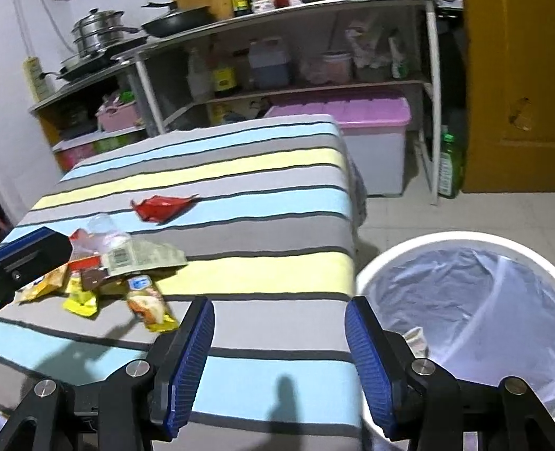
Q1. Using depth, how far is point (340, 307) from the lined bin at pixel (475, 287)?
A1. 206 mm

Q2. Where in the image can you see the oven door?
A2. The camera can't see the oven door from here.

